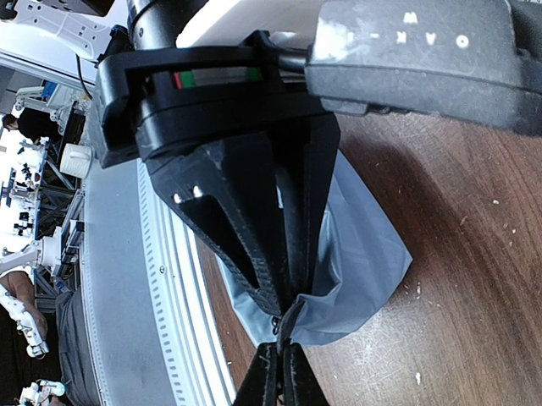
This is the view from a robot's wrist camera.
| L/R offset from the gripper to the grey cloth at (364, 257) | 1.9 inches right |
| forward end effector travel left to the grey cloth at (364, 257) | 2.5 inches |
